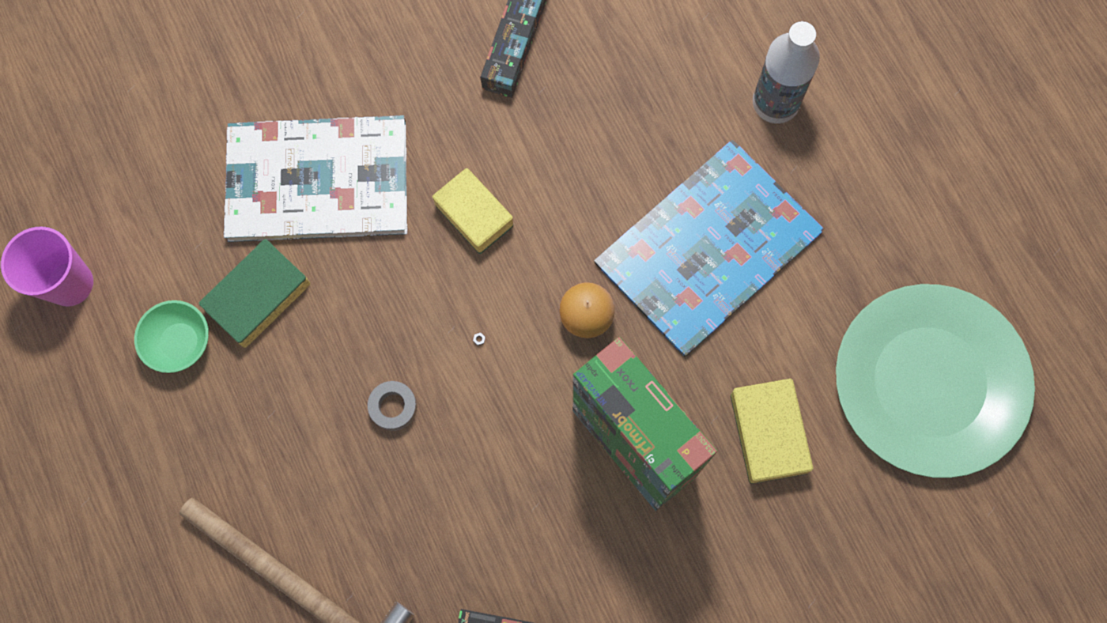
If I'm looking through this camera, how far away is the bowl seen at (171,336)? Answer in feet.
About 4.9 feet from the camera.
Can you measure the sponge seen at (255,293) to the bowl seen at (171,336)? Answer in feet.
Around 0.4 feet, point to point.
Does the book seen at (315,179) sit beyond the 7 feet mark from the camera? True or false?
false
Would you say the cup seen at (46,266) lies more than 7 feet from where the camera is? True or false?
false
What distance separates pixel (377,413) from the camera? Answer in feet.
That's 4.7 feet.
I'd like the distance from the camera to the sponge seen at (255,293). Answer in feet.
Roughly 4.8 feet from the viewpoint.
